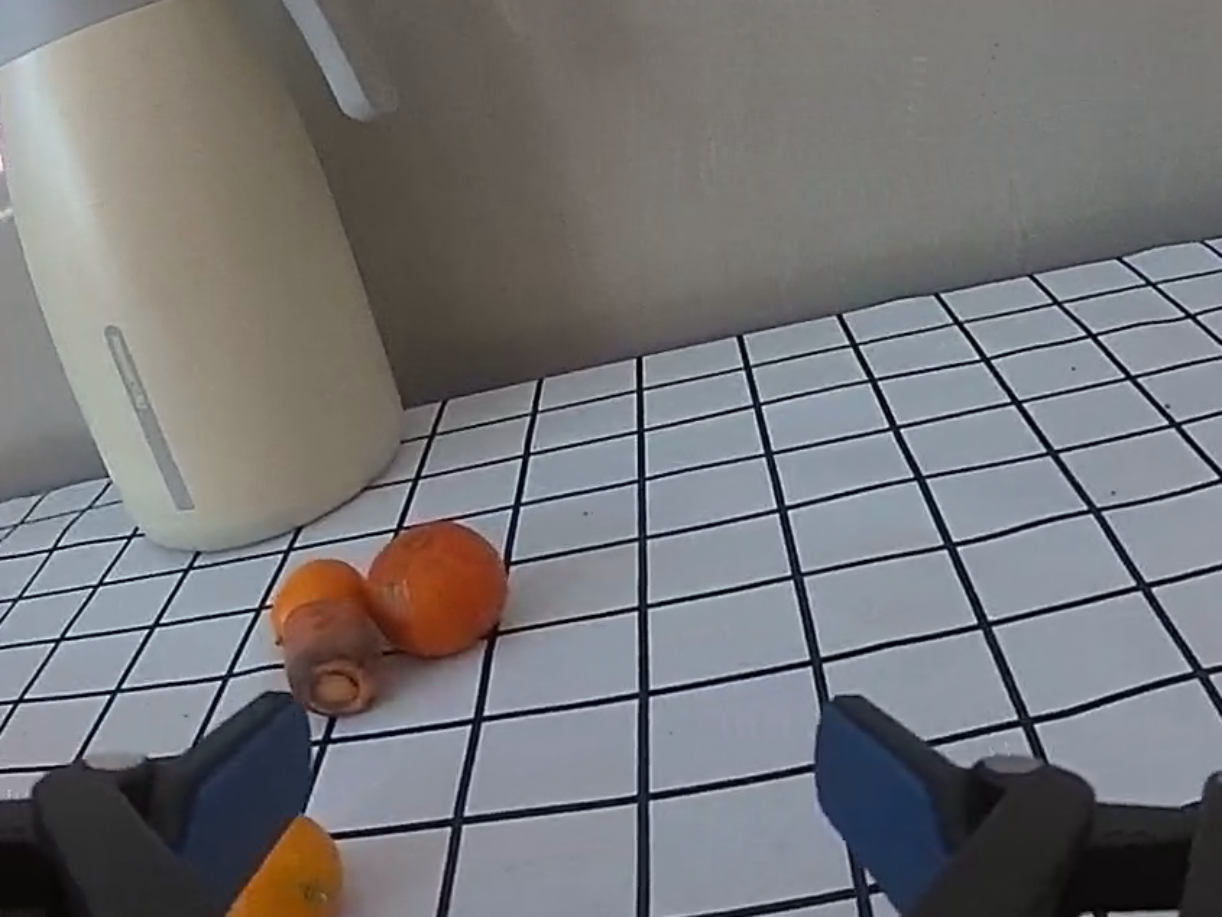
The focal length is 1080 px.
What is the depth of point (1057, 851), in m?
0.075
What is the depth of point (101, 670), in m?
0.369
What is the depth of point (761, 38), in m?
0.459
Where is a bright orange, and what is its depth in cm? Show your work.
Pixel: (434, 587)
Endpoints: (375, 619), (500, 556)
Apparent span = sqrt((500 - 375)^2 + (619 - 556)^2) = 140 px
Real span ≈ 4.2 cm
Distance from the camera = focal length * real span / apparent span = 1080 * 4.2 / 140 = 32.4 cm
